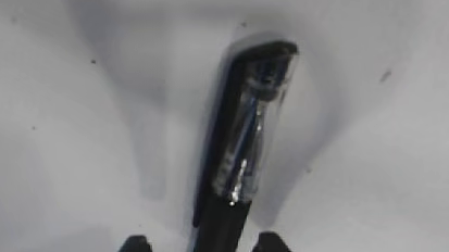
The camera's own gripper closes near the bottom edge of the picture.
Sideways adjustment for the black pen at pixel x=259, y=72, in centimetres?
1.3 cm to the right
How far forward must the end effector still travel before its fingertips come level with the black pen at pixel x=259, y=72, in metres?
0.005 m
